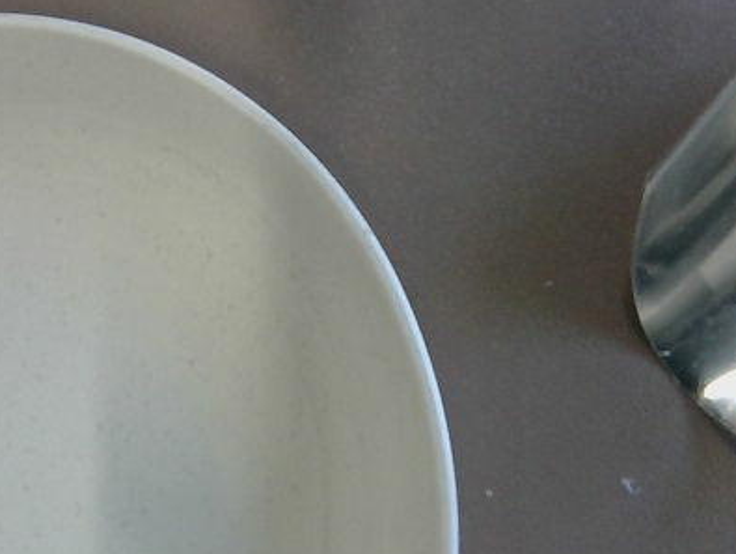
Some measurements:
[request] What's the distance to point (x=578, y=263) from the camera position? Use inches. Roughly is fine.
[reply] 7 inches.
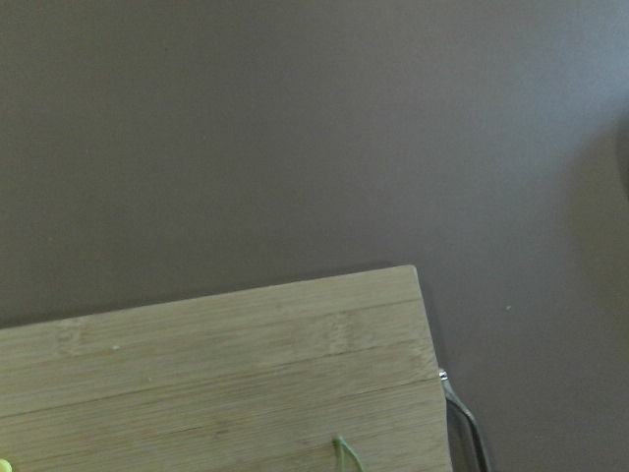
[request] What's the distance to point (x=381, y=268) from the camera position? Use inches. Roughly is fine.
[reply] 11 inches.
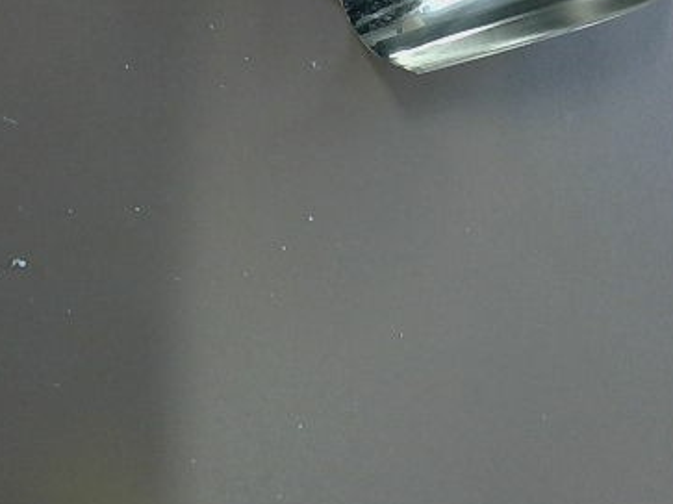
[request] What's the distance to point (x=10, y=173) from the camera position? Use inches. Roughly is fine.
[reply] 14 inches.
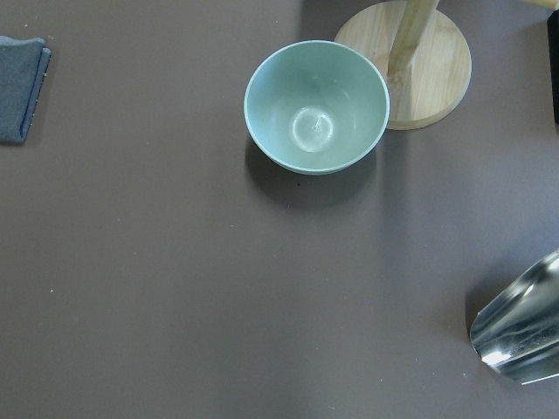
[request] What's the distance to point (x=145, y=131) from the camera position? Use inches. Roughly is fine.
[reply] 17 inches.
